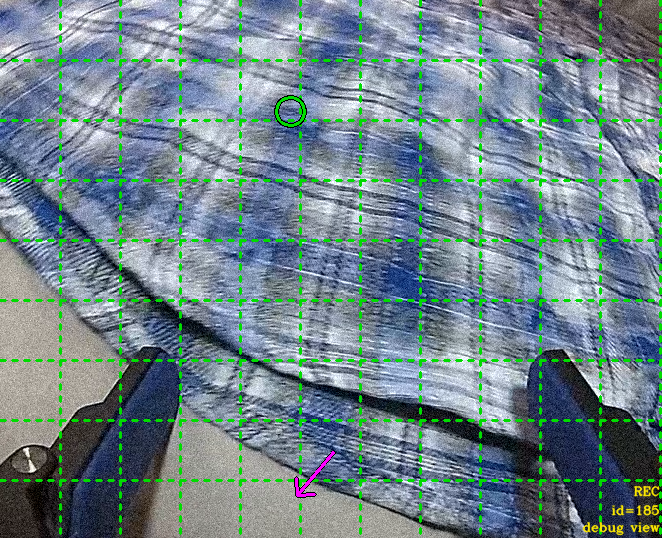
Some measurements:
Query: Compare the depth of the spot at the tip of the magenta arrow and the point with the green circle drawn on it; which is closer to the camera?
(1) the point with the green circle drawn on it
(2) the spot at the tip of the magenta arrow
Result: (2)
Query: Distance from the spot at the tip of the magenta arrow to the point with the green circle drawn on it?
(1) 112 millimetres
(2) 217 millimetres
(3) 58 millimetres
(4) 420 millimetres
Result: (1)
